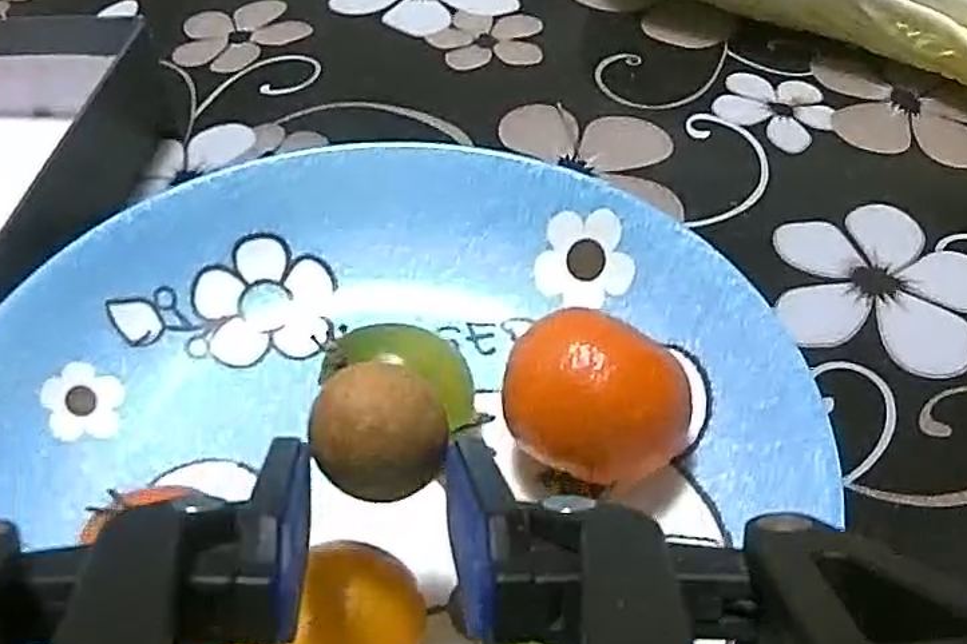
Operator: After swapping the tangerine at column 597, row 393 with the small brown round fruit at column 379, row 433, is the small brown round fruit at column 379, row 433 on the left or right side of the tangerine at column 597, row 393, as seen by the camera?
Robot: right
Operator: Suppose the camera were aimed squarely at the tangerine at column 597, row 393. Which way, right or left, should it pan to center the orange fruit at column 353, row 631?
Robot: left
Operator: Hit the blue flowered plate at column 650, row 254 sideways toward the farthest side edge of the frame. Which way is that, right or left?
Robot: left
